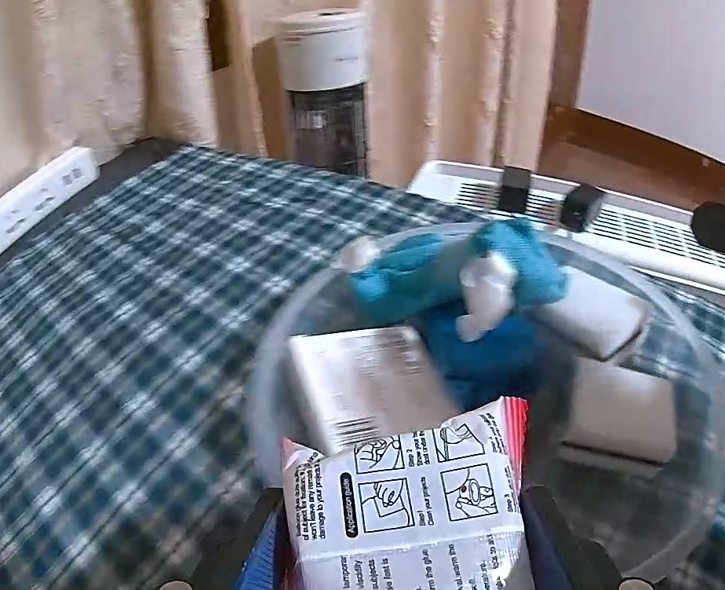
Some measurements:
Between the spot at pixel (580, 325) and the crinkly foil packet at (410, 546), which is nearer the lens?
crinkly foil packet at (410, 546)
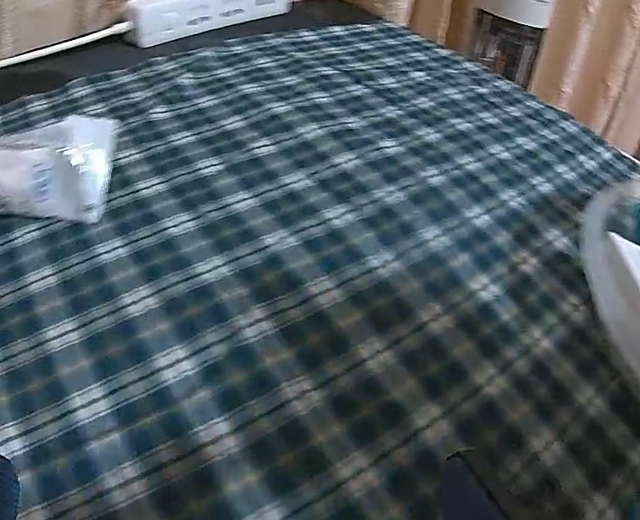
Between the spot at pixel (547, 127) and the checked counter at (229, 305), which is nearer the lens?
checked counter at (229, 305)
